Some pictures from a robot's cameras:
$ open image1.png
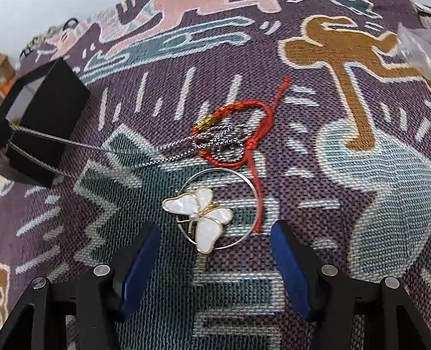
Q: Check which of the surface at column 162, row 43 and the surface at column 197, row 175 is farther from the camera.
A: the surface at column 162, row 43
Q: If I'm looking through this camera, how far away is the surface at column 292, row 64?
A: around 175 mm
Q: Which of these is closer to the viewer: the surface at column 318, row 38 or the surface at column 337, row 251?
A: the surface at column 337, row 251
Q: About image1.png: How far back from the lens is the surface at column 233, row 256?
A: around 123 mm
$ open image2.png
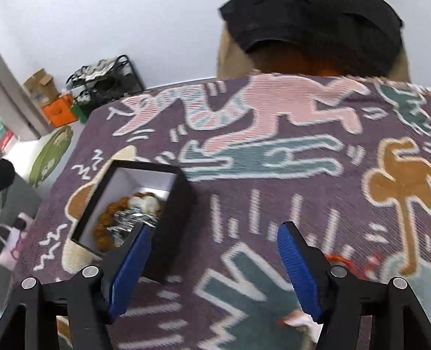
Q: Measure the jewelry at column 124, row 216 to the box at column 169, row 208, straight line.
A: around 73 mm
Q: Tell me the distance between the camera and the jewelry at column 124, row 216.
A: around 252 mm
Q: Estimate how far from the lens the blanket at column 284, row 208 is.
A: around 241 mm
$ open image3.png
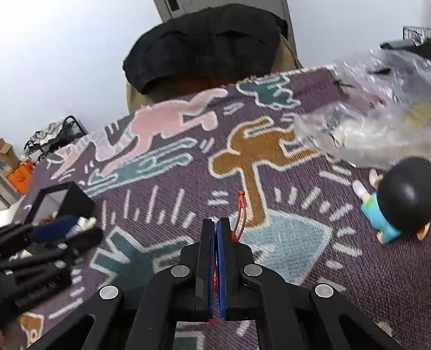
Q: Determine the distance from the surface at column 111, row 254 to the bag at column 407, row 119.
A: around 390 mm
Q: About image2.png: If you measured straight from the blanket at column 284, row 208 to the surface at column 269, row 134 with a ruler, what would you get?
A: around 118 mm
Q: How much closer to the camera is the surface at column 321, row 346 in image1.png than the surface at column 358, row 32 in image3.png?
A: 669 mm
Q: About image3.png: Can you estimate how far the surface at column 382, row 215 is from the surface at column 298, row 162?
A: around 132 mm
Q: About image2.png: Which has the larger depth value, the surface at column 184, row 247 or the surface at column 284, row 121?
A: the surface at column 284, row 121
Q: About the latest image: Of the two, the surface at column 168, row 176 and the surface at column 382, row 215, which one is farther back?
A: the surface at column 168, row 176
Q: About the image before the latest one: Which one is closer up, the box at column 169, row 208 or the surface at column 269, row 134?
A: the box at column 169, row 208
